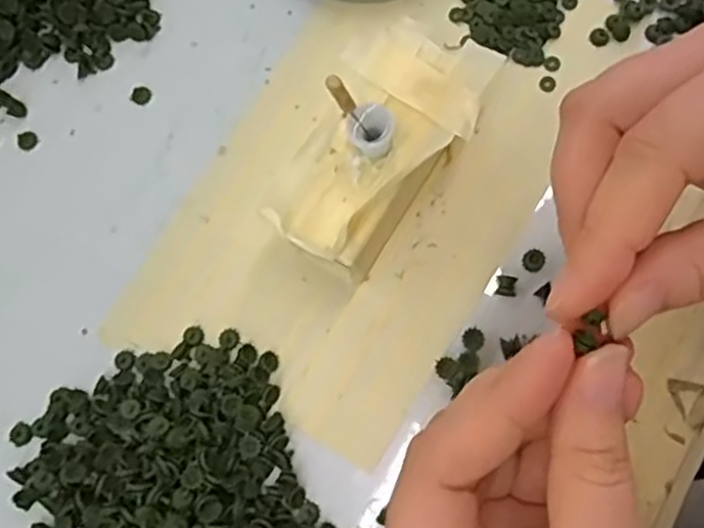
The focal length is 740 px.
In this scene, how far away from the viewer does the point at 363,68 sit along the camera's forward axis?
0.792ft

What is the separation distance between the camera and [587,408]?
168 millimetres

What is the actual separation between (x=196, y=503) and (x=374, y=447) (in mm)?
59

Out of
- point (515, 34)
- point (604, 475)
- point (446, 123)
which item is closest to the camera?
point (604, 475)

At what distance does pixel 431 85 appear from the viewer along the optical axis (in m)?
0.236

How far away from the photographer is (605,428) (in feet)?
0.549

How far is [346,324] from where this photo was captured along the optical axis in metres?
0.260

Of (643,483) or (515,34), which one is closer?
(643,483)

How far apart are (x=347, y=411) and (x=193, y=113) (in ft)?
0.408

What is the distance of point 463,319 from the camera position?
25.5cm

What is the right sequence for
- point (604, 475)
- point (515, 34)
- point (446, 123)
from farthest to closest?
point (515, 34) > point (446, 123) > point (604, 475)

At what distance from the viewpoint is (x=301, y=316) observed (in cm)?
26.2

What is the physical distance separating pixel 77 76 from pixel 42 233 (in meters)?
0.061

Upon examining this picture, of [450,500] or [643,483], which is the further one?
[643,483]

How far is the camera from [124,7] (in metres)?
0.285

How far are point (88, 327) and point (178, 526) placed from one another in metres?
0.077

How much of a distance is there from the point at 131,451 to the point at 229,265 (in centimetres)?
6.9

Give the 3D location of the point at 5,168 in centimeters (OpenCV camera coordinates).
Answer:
(-12.8, -3.6, 28.5)

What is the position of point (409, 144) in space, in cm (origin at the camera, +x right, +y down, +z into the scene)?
(1.9, -3.9, 23.5)

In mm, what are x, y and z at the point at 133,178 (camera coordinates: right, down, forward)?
(-80, -32, 280)

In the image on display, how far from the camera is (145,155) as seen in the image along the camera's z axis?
0.918 ft

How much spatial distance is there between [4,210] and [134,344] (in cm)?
7.2
